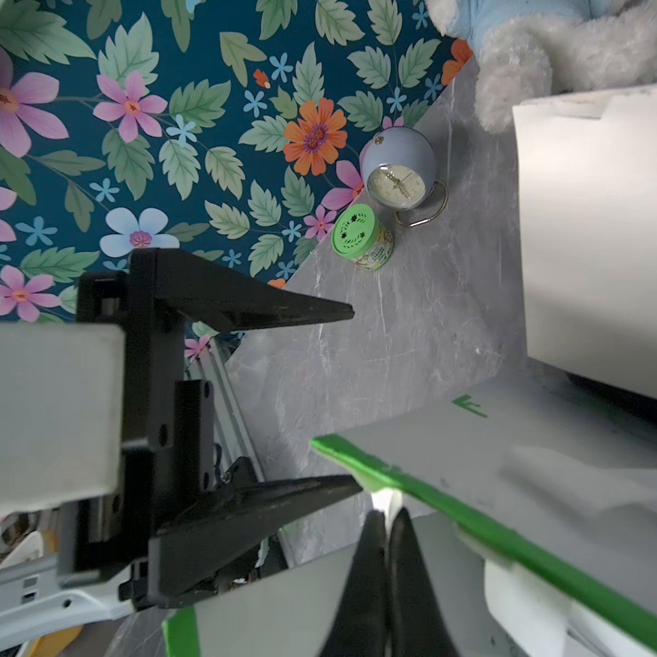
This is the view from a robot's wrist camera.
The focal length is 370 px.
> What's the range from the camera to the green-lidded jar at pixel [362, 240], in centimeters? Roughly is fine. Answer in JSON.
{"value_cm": 45}
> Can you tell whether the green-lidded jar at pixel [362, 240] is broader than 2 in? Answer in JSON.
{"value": true}
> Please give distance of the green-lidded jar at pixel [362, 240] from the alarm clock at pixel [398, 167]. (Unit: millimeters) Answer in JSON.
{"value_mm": 90}
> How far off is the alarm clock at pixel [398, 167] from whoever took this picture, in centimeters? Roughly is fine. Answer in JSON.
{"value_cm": 41}
